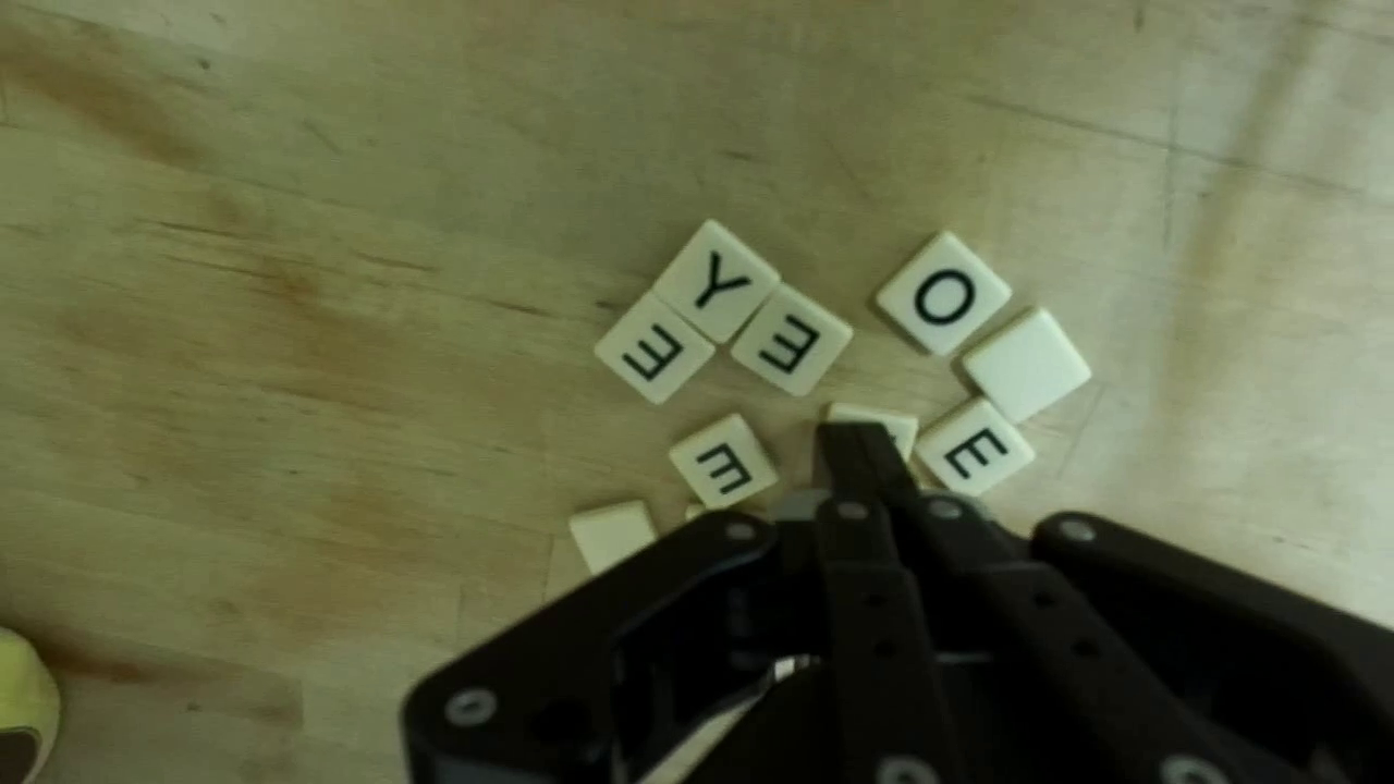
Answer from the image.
Input: Please check if the blank near (1027, 366)'s width goes beyond 4 cm.
Output: no
Input: From the blank near (1027, 366), how far is the covered tile near (896, 420)?
Output: 2.8 cm
